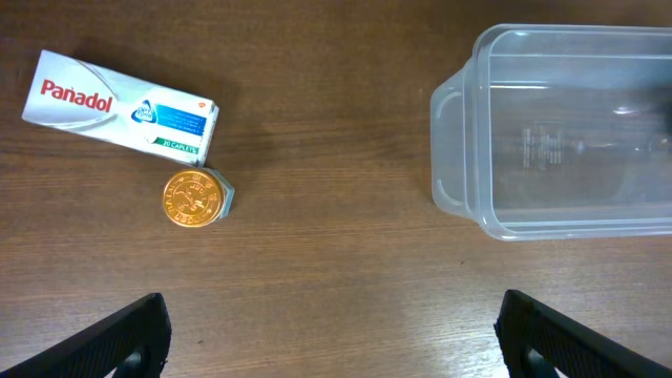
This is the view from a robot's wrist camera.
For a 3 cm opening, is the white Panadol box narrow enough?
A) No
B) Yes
A

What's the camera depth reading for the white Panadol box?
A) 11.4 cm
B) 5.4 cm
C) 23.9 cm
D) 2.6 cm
C

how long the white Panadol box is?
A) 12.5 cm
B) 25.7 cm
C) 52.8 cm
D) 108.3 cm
A

